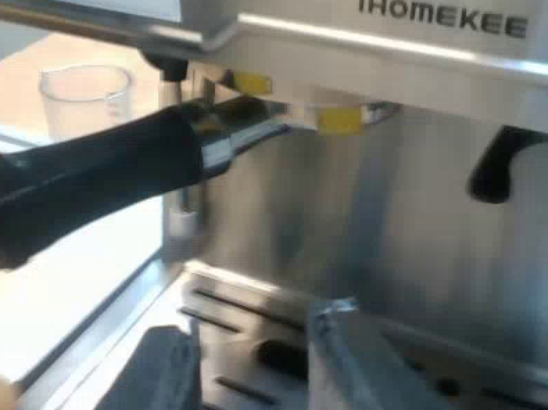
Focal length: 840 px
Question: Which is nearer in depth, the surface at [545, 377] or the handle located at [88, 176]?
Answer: handle located at [88, 176]

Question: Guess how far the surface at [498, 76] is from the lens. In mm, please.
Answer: 198

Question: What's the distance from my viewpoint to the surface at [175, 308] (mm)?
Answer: 401

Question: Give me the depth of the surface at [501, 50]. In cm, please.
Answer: 19.6

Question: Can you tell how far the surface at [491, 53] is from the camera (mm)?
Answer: 197

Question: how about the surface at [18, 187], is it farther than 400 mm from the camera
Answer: No

